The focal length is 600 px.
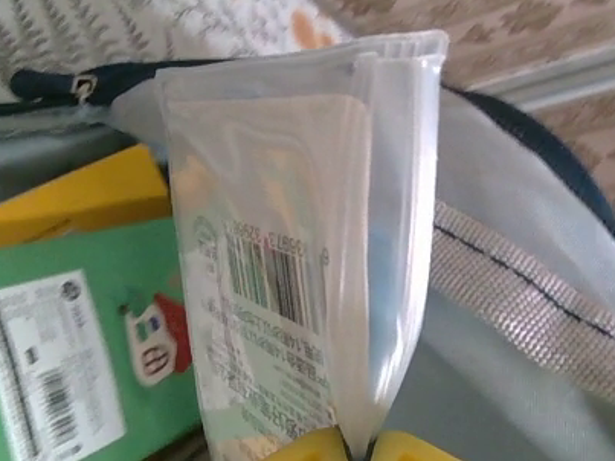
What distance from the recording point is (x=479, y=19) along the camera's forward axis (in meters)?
0.68

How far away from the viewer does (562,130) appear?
78.8 cm

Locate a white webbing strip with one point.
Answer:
[573, 321]

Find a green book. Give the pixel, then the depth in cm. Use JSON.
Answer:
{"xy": [40, 353], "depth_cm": 20.2}

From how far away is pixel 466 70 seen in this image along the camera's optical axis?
2.597 feet

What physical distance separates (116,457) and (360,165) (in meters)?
0.17

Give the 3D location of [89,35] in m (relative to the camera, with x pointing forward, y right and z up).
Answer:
(0.346, -0.123, 0.110)

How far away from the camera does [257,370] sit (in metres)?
0.14

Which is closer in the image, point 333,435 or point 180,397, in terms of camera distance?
point 333,435

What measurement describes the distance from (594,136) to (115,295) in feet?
2.34

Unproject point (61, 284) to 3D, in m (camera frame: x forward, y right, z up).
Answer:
(0.214, -0.086, -0.019)

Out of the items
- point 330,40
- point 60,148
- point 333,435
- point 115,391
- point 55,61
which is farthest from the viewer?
point 330,40

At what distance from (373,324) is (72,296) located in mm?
155

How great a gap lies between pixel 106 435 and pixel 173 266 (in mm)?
72

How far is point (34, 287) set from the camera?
0.675ft

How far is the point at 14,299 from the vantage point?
0.20 metres

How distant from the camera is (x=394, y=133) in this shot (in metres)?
0.09

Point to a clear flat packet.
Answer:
(299, 246)

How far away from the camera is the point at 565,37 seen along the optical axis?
2.354 feet

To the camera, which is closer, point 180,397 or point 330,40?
point 180,397
